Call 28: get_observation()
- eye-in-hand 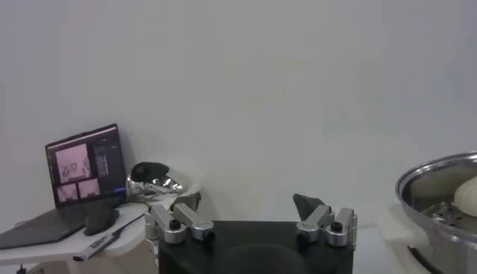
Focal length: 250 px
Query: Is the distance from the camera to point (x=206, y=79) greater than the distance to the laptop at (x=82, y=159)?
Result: no
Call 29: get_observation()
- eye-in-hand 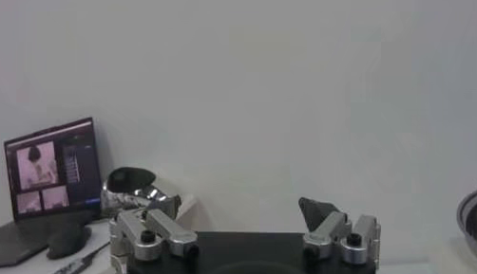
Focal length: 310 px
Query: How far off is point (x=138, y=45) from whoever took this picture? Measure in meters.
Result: 0.790
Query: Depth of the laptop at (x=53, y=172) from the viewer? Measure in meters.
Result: 0.902
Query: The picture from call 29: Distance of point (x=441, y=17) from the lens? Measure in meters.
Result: 0.575
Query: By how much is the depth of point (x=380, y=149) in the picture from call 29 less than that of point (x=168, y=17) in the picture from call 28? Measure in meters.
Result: 0.114
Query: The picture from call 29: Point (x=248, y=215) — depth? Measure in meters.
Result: 0.752
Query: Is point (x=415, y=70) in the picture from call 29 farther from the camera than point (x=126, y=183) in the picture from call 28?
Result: no
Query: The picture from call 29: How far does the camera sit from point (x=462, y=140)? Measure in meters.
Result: 0.594
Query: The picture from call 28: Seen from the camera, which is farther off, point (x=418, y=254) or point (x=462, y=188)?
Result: point (x=462, y=188)
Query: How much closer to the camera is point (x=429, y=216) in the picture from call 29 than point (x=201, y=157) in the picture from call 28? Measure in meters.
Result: 0.152
